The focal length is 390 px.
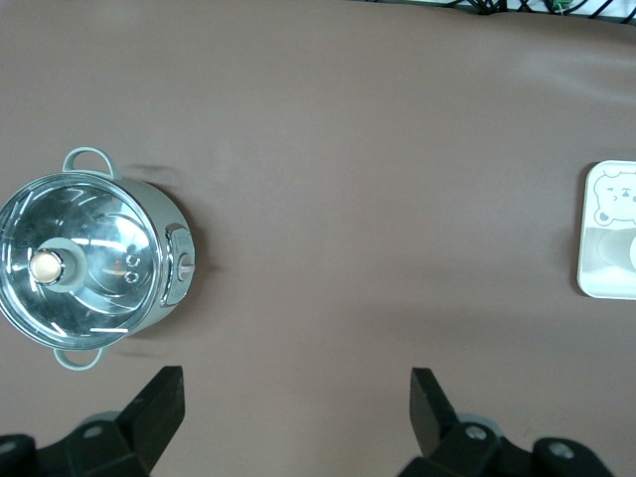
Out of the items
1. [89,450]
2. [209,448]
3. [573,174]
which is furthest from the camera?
[209,448]

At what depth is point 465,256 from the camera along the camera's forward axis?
631mm

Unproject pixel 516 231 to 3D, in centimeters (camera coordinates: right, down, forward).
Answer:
(31.9, -1.9, 62.7)

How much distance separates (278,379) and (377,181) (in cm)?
37.0

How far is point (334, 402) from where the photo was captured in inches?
25.63

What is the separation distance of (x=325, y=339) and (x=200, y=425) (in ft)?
0.87

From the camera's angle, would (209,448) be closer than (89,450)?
No

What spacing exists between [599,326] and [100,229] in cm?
81.8

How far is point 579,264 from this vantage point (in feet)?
2.04

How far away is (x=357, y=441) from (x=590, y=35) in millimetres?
764

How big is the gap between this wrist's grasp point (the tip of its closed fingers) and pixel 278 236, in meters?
0.48

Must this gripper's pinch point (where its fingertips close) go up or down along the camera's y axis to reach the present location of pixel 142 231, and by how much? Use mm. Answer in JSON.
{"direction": "up", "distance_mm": 80}

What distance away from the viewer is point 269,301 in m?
0.65

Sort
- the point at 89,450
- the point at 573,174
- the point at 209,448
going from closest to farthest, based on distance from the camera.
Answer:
the point at 89,450
the point at 573,174
the point at 209,448

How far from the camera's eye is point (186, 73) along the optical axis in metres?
0.63

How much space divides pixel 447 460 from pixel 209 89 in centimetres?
65.4

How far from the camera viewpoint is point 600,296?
24.46 inches

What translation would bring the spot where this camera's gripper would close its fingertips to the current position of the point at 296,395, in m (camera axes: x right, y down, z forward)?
(-0.031, 0.196, 0.488)

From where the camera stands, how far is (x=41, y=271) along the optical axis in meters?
0.46

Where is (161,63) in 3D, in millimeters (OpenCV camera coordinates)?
(-263, -296, 629)

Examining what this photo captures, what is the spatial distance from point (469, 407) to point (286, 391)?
1.016 ft

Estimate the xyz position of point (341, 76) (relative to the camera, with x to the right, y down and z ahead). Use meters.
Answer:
(0.033, -0.270, 0.622)

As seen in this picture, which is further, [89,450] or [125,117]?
[125,117]

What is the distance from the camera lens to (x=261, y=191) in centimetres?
63.6

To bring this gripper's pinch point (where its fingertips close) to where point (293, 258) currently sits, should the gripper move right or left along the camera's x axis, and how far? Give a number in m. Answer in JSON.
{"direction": "left", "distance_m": 0.035}

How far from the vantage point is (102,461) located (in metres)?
0.09

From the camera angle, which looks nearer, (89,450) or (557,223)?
(89,450)
